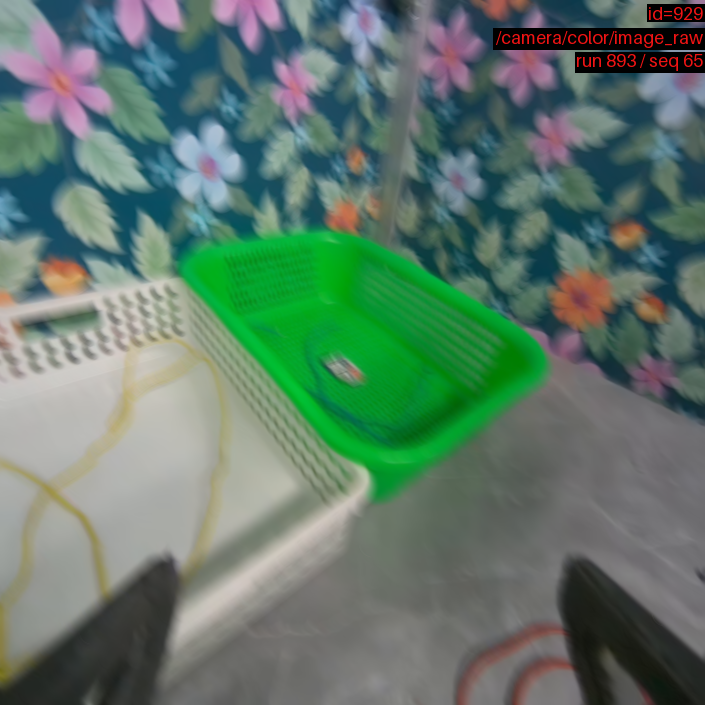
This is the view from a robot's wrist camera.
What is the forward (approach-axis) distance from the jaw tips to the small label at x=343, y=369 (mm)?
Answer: roughly 363 millimetres
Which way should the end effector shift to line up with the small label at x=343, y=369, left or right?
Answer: left
